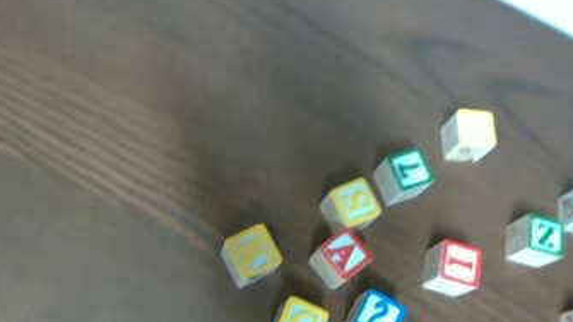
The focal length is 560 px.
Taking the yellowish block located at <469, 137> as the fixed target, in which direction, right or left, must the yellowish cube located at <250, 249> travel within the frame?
Right
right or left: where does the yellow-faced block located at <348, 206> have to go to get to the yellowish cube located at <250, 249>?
Left
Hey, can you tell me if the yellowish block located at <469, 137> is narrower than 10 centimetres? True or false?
True
